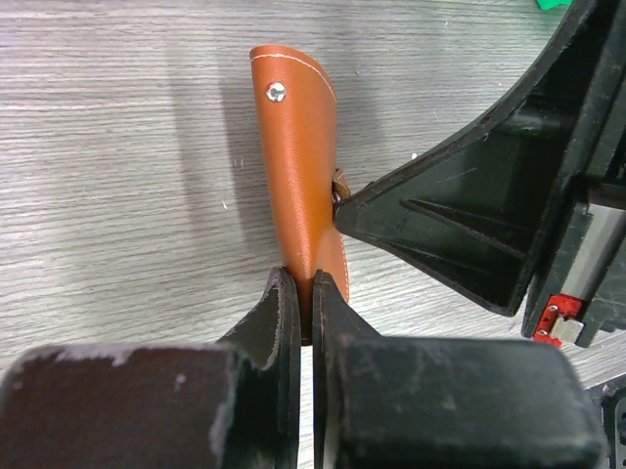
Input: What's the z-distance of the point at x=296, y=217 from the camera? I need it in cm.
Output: 13.2cm.
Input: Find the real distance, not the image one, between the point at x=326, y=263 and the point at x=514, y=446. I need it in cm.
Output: 12.0cm.
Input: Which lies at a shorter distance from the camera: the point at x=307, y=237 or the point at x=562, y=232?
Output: The point at x=562, y=232.
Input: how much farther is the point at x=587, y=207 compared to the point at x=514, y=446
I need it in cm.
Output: 6.6cm.
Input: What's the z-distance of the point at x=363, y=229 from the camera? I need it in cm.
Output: 16.2cm.
